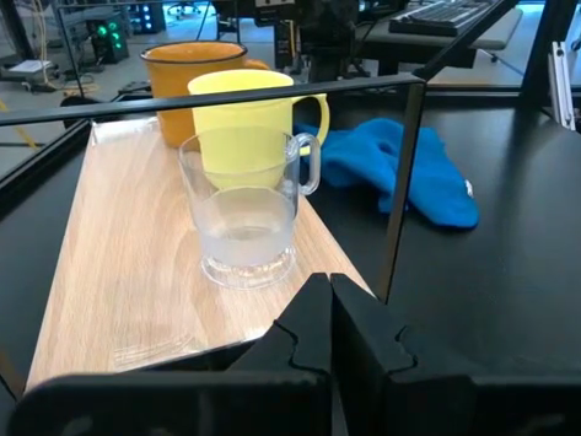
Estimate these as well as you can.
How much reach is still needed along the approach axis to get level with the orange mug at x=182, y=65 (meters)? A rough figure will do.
0.32 meters
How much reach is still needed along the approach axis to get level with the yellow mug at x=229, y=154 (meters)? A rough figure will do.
0.17 meters
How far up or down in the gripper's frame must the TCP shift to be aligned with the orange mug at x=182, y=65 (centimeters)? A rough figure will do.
up 7 centimeters
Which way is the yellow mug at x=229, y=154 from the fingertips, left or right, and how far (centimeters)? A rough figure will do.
left 5 centimeters
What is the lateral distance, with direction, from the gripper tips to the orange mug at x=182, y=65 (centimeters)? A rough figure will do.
left 12 centimeters
